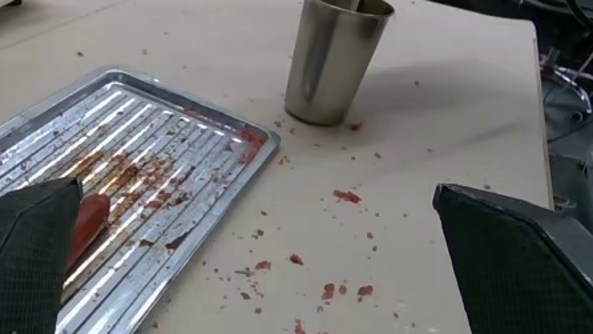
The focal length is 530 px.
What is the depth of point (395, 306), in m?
0.25
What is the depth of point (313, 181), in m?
0.33
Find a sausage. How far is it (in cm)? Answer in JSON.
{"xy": [95, 208], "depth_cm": 25.6}
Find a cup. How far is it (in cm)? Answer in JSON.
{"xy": [337, 37], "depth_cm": 34.7}
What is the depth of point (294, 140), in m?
0.37
